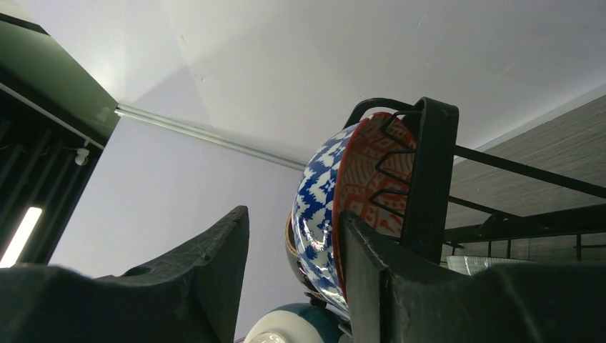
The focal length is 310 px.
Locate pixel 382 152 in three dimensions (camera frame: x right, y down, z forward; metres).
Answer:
(0.047, -0.013, 0.176)

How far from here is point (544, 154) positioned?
40.0 cm

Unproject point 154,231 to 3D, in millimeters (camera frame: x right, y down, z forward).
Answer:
(-435, 168, 926)

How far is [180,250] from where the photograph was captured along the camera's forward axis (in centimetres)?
9.0

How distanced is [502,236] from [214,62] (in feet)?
1.771

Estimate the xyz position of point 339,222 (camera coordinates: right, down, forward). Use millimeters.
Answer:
(17, 20, 130)

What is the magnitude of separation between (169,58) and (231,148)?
40.8 centimetres

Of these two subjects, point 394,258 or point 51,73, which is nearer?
point 394,258

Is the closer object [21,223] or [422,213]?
[422,213]

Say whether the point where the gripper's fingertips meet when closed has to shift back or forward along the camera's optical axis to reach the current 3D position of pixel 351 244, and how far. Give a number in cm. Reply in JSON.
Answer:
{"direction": "back", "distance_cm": 4.3}

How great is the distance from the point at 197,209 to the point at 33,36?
3.170 ft

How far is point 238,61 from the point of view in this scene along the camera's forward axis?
0.559 metres

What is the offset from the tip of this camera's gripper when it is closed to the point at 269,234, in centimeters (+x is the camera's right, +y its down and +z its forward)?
(-8.9, 16.6, 82.2)

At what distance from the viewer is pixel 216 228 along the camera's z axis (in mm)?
112

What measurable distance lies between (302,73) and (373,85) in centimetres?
12.2

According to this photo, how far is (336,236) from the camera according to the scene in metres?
0.134

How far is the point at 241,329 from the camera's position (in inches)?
35.74

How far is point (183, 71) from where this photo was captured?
2.162 ft

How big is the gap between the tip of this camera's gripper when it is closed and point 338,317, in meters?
0.143

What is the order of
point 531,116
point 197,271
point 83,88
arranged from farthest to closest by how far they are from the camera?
point 83,88
point 531,116
point 197,271

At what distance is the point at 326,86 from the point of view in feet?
1.805

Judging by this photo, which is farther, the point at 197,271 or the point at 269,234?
the point at 269,234

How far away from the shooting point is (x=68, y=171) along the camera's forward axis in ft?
7.270

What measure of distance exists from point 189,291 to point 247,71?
1.871 ft

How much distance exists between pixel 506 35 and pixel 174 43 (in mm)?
522

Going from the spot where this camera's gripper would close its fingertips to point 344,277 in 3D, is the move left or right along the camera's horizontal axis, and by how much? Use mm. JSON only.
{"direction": "right", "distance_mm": 21}

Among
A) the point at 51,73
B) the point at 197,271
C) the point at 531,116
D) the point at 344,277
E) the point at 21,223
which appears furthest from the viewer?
the point at 21,223
